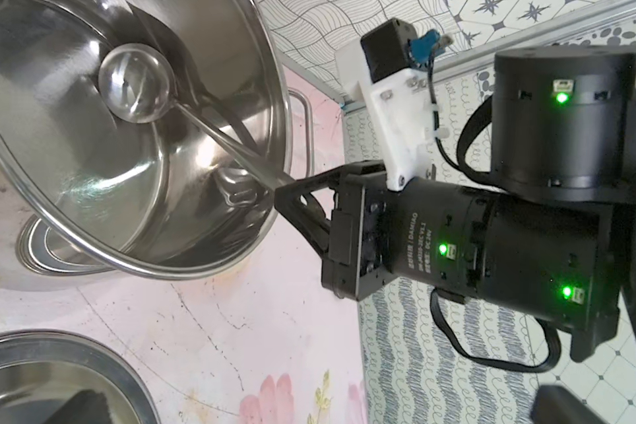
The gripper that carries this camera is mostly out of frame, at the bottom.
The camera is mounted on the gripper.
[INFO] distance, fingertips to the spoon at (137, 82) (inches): 17.4
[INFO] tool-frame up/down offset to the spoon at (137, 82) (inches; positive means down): 2.1
